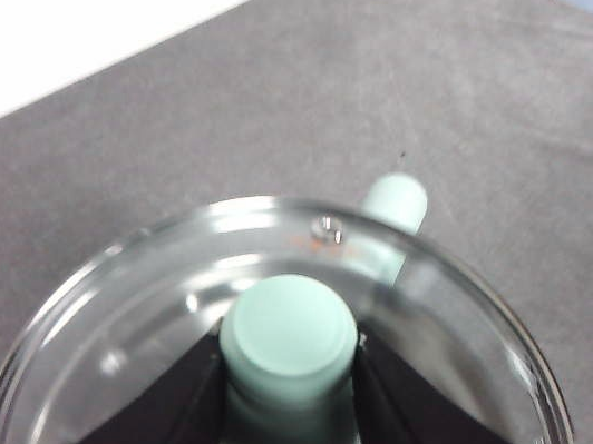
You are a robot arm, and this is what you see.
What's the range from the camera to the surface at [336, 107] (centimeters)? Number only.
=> 49
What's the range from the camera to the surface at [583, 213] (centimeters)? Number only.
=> 42
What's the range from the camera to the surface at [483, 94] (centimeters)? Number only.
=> 52
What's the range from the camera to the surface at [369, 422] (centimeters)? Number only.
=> 10
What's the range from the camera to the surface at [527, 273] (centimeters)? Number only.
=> 38
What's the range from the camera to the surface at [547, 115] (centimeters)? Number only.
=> 50
